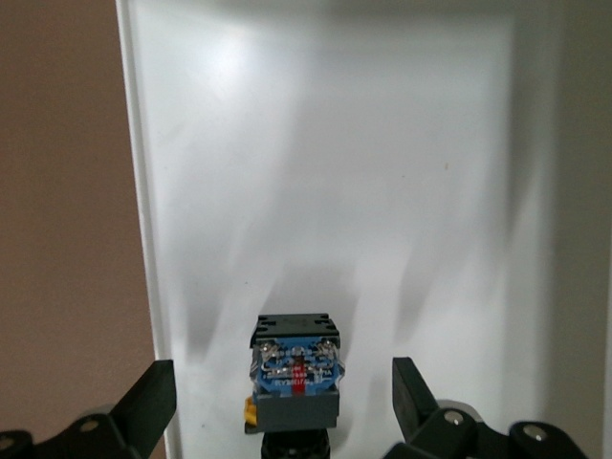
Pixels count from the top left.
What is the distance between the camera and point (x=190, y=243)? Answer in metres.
Along the camera's viewing axis, point (x=190, y=243) is 0.163 m out.
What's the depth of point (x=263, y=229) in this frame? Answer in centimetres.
Measured from the camera, point (x=263, y=229) is 16.6 cm away.
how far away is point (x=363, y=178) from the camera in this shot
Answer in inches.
Measured from the camera, point (x=363, y=178) is 6.6 in away.
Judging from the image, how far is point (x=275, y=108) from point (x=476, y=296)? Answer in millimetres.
The distance separating point (x=275, y=108) and point (x=476, y=296) is roughly 130 mm.
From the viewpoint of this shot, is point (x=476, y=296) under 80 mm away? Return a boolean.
False
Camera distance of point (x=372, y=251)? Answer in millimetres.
Point (x=372, y=251) has a depth from the camera of 171 mm.
